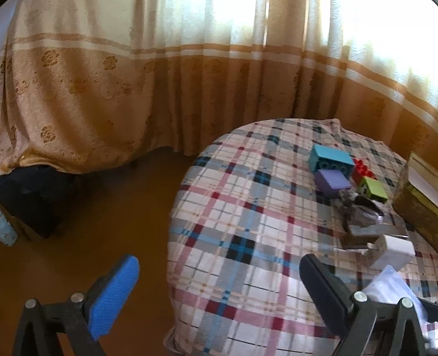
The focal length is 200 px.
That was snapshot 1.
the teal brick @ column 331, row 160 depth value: 25cm
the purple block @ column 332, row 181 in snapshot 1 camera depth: 22cm
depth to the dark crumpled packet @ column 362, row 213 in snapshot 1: 16cm
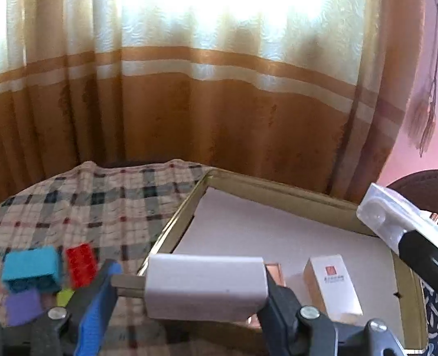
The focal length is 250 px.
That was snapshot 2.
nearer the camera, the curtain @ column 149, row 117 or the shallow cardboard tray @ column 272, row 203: the shallow cardboard tray
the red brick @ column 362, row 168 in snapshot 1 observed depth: 25cm
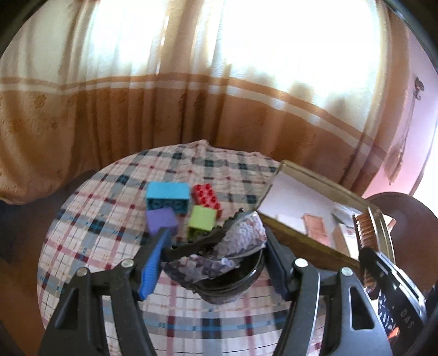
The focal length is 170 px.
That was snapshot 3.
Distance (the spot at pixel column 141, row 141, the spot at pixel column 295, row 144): 68cm
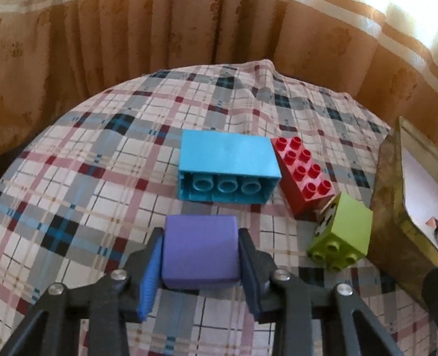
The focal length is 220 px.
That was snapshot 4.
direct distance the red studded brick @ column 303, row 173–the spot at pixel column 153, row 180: 11cm
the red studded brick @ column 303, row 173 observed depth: 15cm
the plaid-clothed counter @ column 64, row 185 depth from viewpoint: 13cm
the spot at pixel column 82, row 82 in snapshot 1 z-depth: 62cm
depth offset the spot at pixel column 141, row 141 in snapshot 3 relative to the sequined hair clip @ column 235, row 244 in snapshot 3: 65cm
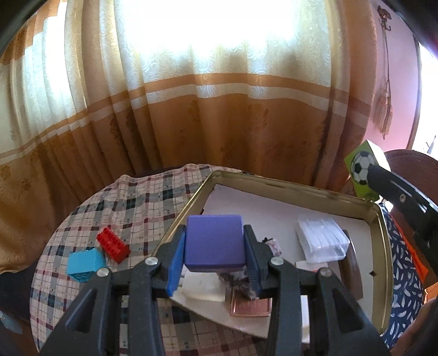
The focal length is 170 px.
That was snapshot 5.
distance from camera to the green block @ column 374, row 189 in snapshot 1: 19cm
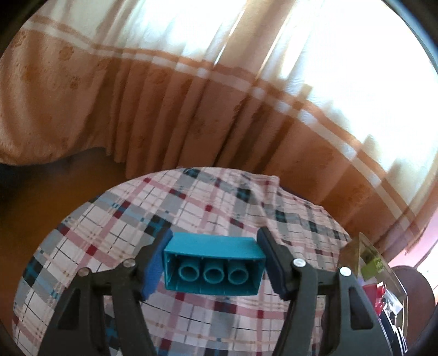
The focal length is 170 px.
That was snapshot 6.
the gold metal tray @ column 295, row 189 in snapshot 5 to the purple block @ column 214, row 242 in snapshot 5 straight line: 18cm
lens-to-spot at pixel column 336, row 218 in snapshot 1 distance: 19cm
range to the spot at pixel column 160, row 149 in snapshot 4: 17cm
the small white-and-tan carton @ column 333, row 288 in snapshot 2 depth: 21cm
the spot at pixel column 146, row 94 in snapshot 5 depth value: 40cm
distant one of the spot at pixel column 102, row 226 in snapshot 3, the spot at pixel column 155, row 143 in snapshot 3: the spot at pixel column 155, row 143 in snapshot 3
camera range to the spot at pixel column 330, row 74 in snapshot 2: 49cm
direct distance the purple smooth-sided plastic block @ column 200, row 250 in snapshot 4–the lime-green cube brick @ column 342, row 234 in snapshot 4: 8cm
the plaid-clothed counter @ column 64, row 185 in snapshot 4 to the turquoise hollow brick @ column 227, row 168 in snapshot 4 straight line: 11cm
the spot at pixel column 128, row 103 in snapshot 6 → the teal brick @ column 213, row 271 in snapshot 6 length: 91cm
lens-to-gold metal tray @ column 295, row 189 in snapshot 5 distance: 23cm
